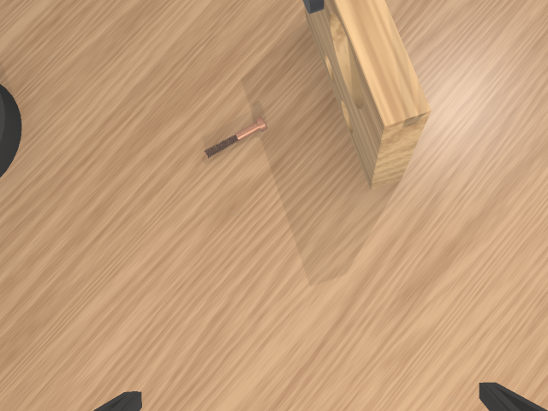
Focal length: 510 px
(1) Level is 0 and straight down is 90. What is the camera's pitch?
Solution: 76 degrees
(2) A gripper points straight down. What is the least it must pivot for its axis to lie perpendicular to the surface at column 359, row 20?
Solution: 0 degrees
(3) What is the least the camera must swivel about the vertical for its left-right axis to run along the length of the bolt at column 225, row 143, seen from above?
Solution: 29 degrees
